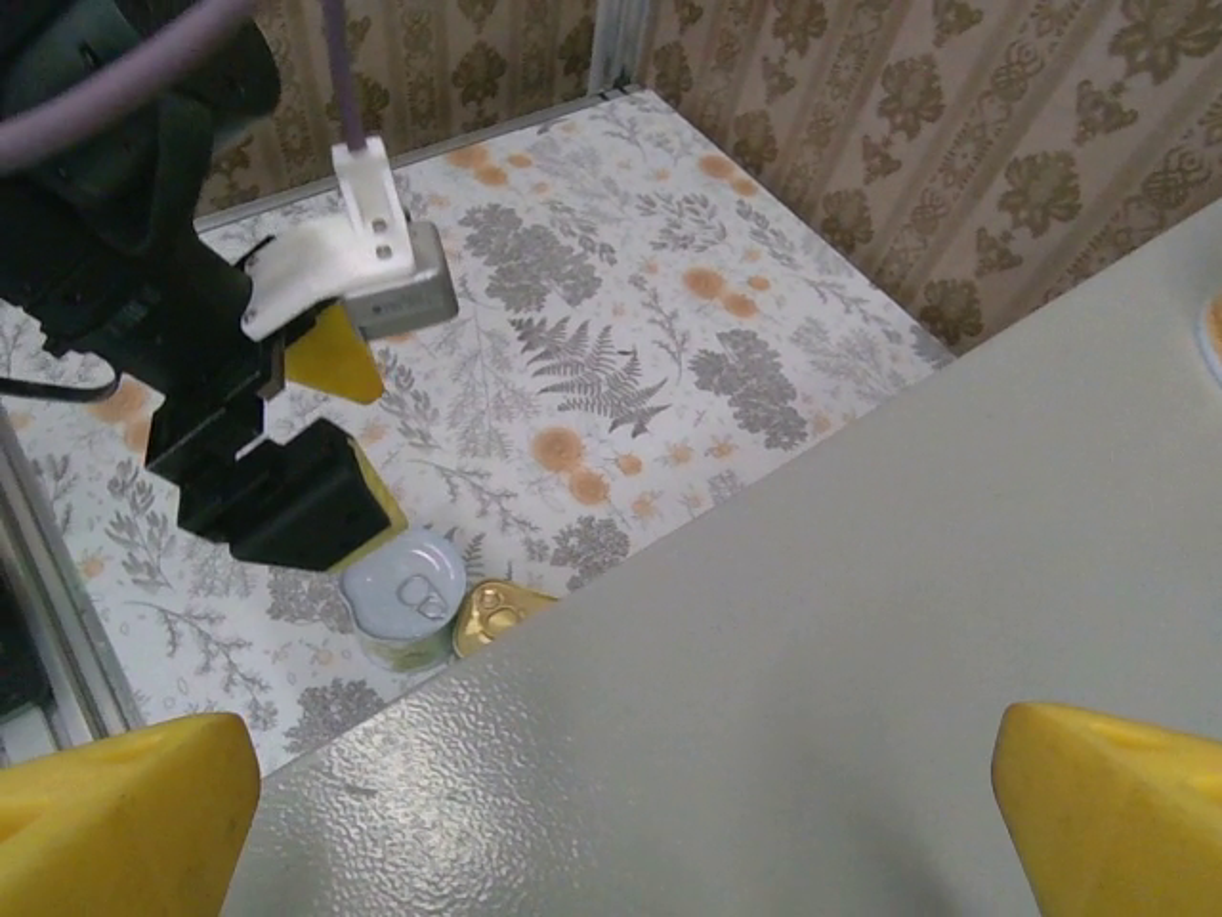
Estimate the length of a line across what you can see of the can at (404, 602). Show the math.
Physical size ≈ 6.8 cm
Edges: (353, 620), (464, 582)
Size in pixels = √((464 − 353)² + (620 − 582)²) = 117 px
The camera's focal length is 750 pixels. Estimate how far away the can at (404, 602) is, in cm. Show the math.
Depth = focal length × physical size / size in pixels = 750 × 6.8 / 117 = 43.6 cm
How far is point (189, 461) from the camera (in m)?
0.272
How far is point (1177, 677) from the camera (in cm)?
16.3
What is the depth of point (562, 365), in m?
0.632
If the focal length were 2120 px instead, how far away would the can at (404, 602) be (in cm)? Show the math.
Depth = focal length × physical size / size in pixels = 2120 × 6.8 / 117 = 123.2 cm
